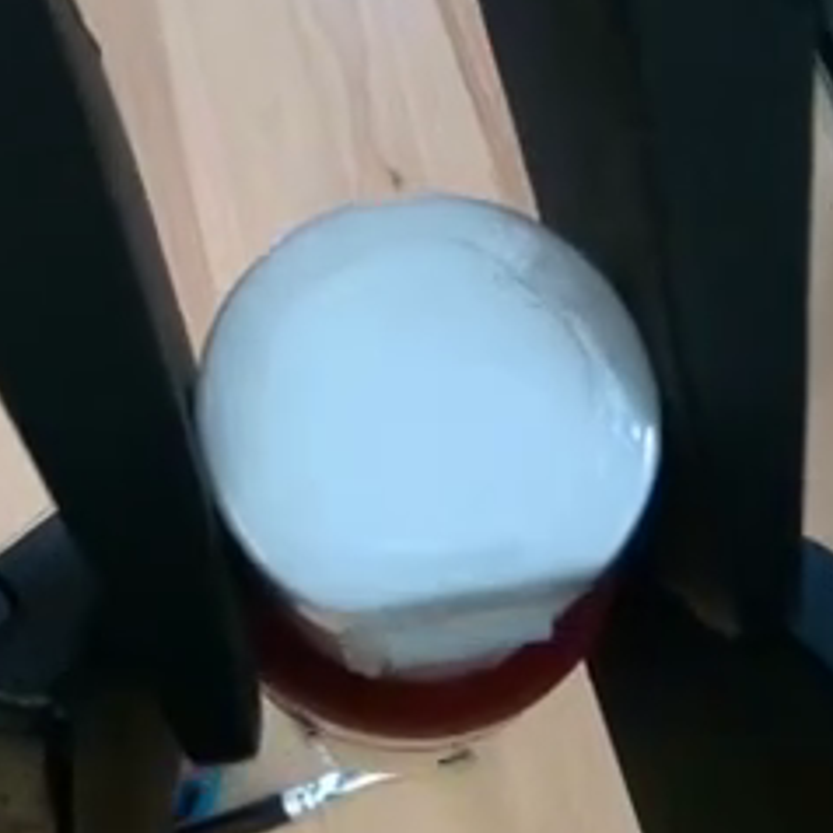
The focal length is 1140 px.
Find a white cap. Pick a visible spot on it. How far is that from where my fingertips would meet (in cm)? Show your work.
Where the fingertips would meet: at (385, 479), depth ≈ 11.0 cm
White cap: at (428, 390), depth ≈ 7.1 cm
Ahead = object depth − fingertip depth = 7.1 − 11.0 = -3.9 cm
Right of the fingertips ≈ -0.1 cm
Down from the fingertips ≈ -1.2 cm
Straight-line distance = √(ahead² + right² + down²) = √((-3.9)² + (-0.1)² + (-1.2)²) = 4.1 cm
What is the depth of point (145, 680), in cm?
7.5
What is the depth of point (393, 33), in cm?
38.6
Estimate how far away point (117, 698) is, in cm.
7.0
